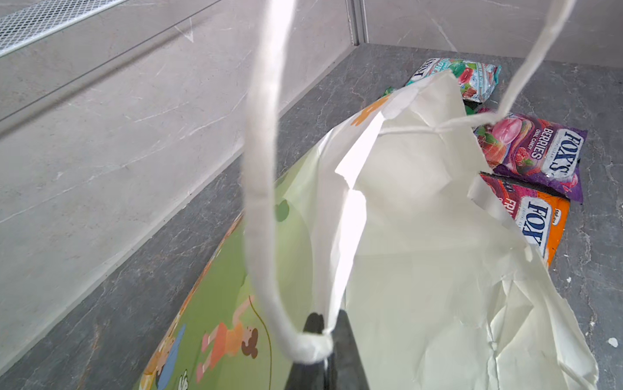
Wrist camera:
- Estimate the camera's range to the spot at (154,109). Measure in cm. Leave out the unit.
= 46.3
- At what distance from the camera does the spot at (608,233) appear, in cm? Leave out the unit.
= 31.2
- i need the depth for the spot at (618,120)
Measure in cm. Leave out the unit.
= 39.5
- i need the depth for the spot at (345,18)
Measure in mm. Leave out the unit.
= 726
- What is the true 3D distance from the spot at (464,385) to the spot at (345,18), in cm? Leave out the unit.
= 75.6
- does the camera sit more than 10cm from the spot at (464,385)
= Yes
